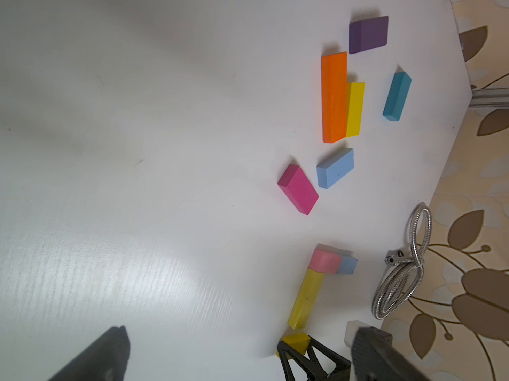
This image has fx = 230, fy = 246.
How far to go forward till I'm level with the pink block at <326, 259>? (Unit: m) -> 0.215 m.
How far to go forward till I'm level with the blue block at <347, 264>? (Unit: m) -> 0.247 m.
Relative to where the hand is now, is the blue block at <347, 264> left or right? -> Right.
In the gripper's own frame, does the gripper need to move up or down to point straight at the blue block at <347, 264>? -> Down.
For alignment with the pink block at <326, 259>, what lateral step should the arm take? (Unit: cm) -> Right: 12.6 cm.
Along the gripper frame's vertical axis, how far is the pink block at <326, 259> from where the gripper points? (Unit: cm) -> Down: 13.3 cm.
